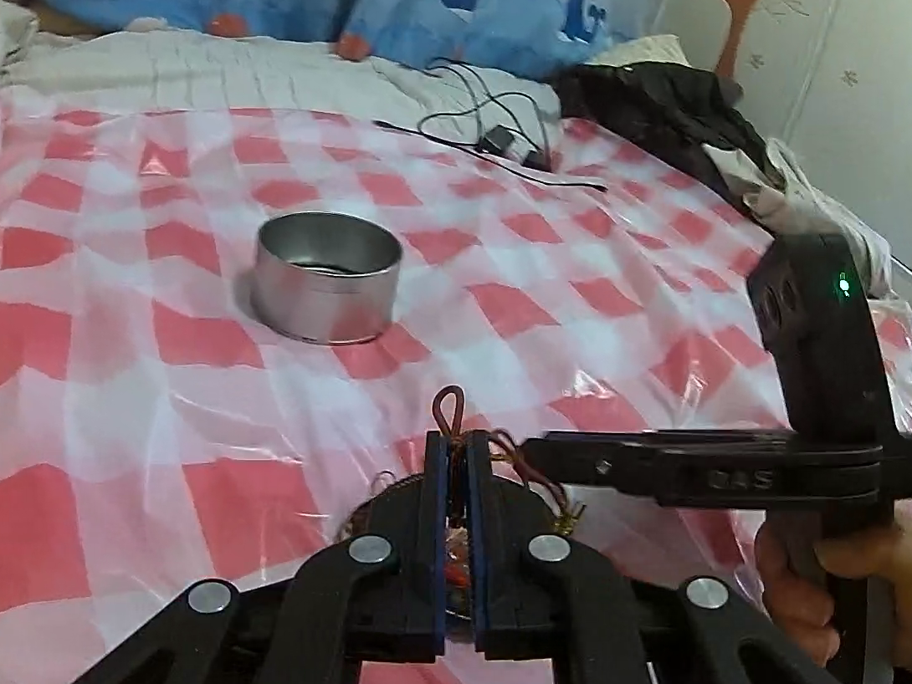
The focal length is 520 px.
depth order the small charger at (502, 141) vs the round silver tin at (328, 288) - farther:
the small charger
the round silver tin at (328, 288) → the small charger at (502, 141) length:
64.1 centimetres
object width the round silver tin at (328, 288):
9.4 centimetres
